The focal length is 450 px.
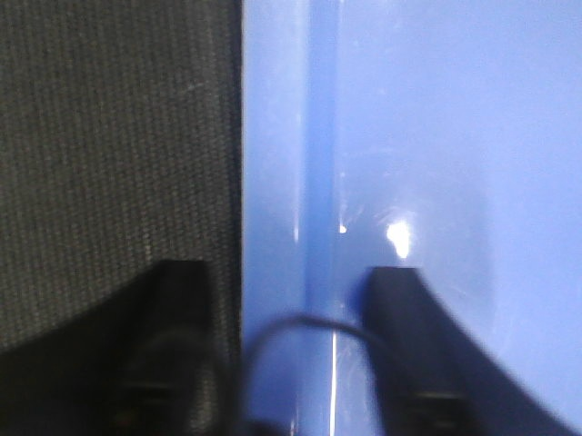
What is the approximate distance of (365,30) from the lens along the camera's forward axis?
126mm

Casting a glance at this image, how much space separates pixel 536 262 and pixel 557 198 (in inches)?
0.74

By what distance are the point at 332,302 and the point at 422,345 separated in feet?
0.162

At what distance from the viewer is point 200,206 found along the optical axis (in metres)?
0.136

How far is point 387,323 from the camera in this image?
0.092 metres

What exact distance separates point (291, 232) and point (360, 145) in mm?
36

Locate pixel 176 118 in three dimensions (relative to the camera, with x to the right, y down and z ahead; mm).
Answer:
(-31, -24, 135)

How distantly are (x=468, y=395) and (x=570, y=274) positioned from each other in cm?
7.8

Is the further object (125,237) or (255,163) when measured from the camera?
(125,237)

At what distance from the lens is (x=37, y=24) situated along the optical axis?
0.445 feet

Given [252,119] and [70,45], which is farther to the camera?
[70,45]

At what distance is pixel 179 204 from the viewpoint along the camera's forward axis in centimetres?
13.7

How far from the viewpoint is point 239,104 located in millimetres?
132

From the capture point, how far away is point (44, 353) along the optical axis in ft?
0.236

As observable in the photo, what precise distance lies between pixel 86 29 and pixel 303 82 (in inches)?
2.87

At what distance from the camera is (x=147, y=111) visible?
0.136m

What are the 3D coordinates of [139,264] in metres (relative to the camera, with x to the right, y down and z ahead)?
(-0.043, 0.021, 0.139)

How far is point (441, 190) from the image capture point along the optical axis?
5.05 inches

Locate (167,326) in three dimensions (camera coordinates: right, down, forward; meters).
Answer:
(-0.022, 0.025, 0.086)

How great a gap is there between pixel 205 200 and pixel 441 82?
76 mm
